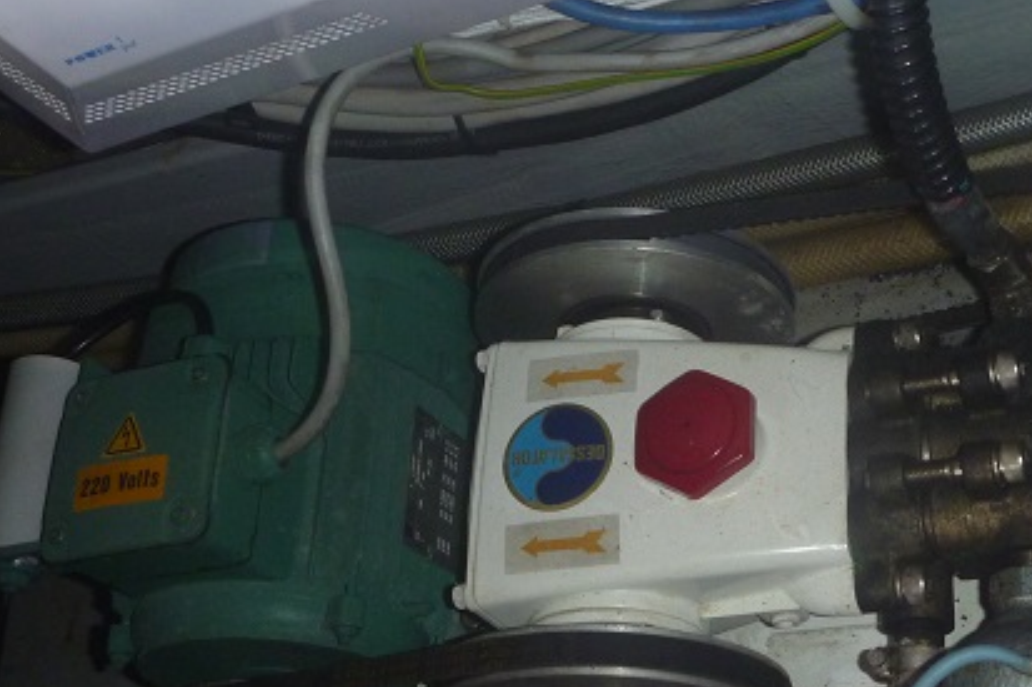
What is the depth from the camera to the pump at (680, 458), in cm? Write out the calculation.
Opposite edges: (471, 475), (849, 475)
True size parallel to the image plane ≈ 15.9 cm
Size in pixels = 849 - 471 = 378 px
Focal length ≈ 1620 px
Distance from the camera = focal length × true size / size in pixels = 1620 × 15.9 / 378 = 68.1 cm
